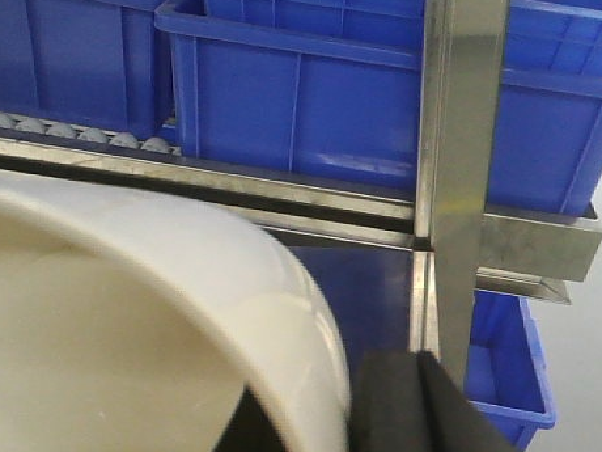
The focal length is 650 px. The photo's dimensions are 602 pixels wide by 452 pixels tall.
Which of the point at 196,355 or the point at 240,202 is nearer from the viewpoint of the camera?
the point at 196,355

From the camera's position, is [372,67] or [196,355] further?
[372,67]

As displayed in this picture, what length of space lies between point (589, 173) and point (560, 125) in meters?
0.06

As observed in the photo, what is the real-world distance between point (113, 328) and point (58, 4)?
0.60 meters

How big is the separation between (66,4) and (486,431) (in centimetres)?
68.8

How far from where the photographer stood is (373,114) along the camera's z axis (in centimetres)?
62.8

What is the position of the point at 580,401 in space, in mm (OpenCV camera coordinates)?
(599, 377, 1374)

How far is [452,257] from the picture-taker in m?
0.60

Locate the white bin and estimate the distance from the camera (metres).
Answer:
(94, 362), 0.165 metres

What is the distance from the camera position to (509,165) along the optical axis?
0.63 metres

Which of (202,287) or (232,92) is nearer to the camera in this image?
(202,287)

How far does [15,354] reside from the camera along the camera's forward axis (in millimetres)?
163

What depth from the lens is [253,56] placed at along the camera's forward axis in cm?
61.7

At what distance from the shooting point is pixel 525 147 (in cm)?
61.7

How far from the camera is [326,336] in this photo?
111 mm

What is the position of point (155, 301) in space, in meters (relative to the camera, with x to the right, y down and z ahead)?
(-0.035, 0.018, 0.157)

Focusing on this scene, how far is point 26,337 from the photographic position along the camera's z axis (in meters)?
0.16

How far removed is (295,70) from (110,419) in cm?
49.3
